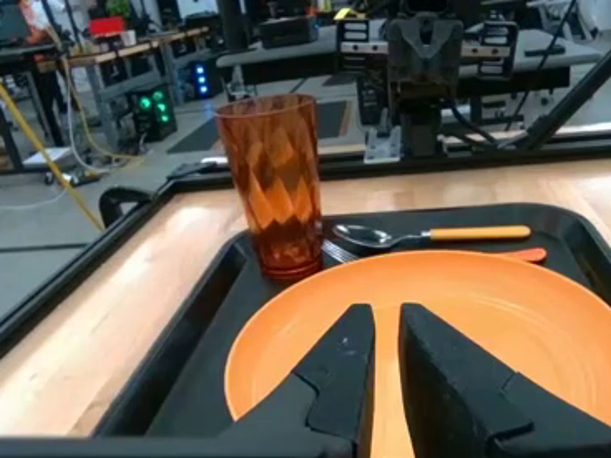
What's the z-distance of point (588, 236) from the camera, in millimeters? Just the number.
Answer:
451
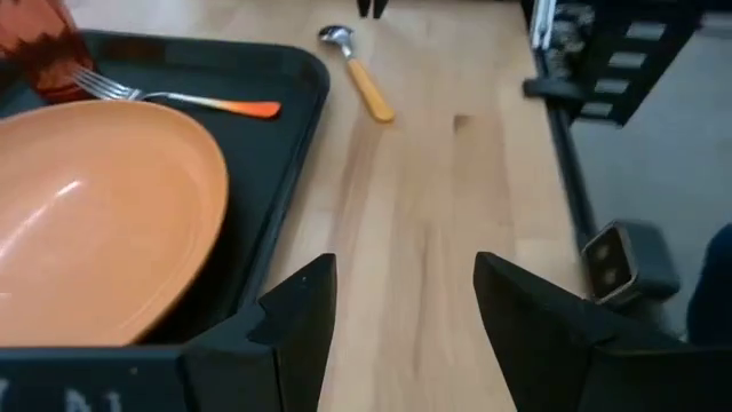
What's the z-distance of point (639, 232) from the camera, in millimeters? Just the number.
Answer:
228
